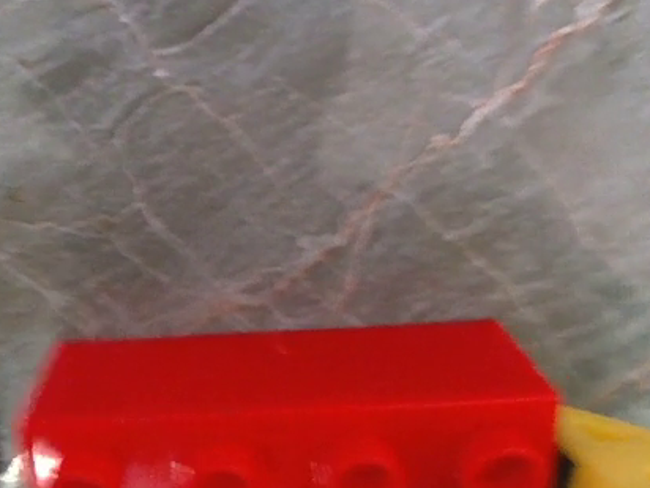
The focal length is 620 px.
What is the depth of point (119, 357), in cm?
8.4
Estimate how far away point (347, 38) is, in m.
0.077
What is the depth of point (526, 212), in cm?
8.4
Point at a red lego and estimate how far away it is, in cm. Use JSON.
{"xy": [384, 454], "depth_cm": 7.0}
